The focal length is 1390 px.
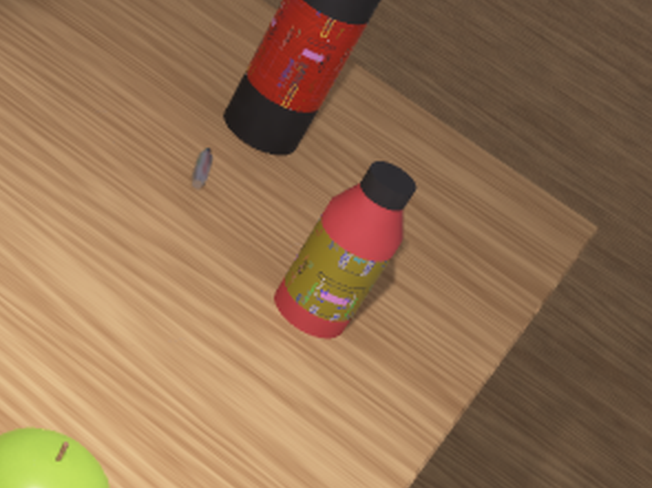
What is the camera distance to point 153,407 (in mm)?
739

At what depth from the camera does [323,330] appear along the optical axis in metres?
0.86

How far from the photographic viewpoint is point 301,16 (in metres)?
0.95

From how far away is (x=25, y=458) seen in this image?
1.893ft

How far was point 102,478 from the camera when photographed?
0.60 metres
